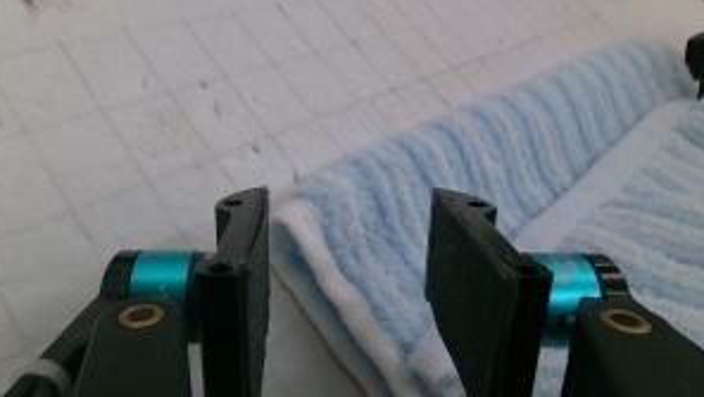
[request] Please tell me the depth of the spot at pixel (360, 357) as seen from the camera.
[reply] About 0.12 m
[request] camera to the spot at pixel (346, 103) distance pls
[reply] About 0.17 m
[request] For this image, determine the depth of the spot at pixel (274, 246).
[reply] About 0.12 m
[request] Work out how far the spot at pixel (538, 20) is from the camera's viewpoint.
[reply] About 0.28 m
